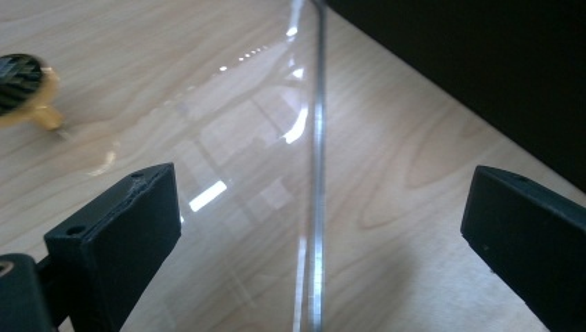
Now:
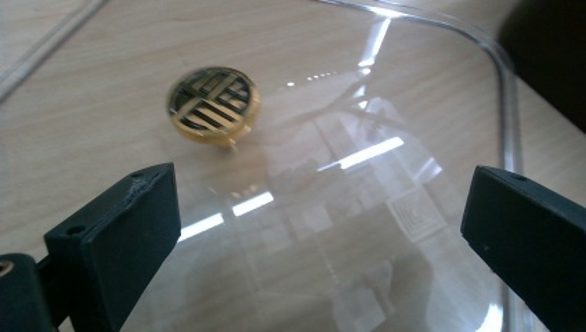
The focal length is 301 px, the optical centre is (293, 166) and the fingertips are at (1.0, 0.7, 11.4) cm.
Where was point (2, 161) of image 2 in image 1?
out of view
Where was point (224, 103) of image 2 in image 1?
[17, 86]
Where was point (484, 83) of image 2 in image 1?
[306, 21]
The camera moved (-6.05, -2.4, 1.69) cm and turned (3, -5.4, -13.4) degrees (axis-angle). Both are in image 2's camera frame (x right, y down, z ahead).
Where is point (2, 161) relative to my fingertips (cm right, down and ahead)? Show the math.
In image 1: out of view, so can't triangulate
Estimated depth: about 13.5 cm
Right of the camera: about -13.2 cm
Down from the camera: about -0.2 cm
Offset = (right, down, depth) - fingertips = (-13.2, -0.2, 13.5) - (1.0, 0.7, 11.4) = (-14.2, -0.9, 2.1) cm
Is that point where the fingertips would close? no
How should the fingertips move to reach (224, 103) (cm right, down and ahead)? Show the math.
In image 1: (17, 86)
Lens distortion: small
With the camera's turn undone = (17, 86) rotated by (-3, 5.4, 13.4) degrees = (90, 55)
Shift in x = 90 - 224 = -134 px
Pixels from centre = 90 - 293 = -203 px
Depth = (focal length * move right - pixels from centre * move ahead) / shift = (301 * (-6.05) - (-203) * 1.69) / (-134) = (-1821.05 - (-343.07)) / (-134) = -1477.98 / (-134) = 11.0 cm
Right of the camera = (x - centre x) * depth / focal length = (224 - 293) * 11.0 / 301 = -2.5 cm
Down from the camera = (y - centre y) * depth / focal length = (103 - 166) * 11.0 / 301 = -2.3 cm
Offset = (right, down, depth) - fingertips = (-2.5, -2.3, 11.0) - (1.0, 0.7, 11.4) = (-3.5, -3.0, -0.4) cm
Is that point where the fingertips would close? no
